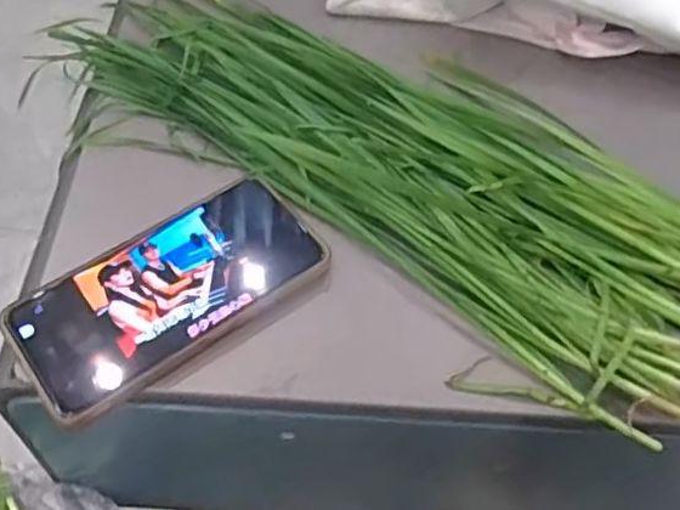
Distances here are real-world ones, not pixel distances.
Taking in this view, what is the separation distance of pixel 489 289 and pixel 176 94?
9.35 inches

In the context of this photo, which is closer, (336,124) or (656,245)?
(656,245)

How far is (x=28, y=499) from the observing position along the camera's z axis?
46.1 centimetres

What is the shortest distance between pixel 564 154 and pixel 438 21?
0.16 meters

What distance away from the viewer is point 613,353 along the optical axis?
357 mm

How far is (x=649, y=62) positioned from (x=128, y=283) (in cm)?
38.9

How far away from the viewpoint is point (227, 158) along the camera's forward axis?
43.8 cm

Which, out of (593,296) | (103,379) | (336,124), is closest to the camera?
(103,379)

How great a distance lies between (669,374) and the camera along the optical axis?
1.153ft

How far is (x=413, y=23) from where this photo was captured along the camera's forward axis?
537mm

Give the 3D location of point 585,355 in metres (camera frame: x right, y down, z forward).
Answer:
(0.122, 0.050, 0.360)

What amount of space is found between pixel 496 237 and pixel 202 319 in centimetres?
16.7

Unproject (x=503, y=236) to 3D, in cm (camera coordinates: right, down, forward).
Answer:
(9.1, -1.1, 40.1)

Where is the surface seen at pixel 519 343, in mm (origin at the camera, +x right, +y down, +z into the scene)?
(93, 46, 377)

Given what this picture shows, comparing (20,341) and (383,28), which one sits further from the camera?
(383,28)

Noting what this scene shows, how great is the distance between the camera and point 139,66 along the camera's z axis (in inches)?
18.72

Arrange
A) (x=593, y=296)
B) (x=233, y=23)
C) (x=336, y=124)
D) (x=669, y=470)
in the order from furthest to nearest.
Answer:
(x=669, y=470)
(x=233, y=23)
(x=336, y=124)
(x=593, y=296)

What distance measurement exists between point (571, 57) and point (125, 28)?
0.32 meters

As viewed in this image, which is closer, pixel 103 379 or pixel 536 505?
pixel 103 379

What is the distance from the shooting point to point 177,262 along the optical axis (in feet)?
1.26

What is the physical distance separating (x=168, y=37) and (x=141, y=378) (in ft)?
0.86

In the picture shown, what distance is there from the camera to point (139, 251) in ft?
1.26

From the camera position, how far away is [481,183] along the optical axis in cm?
42.4
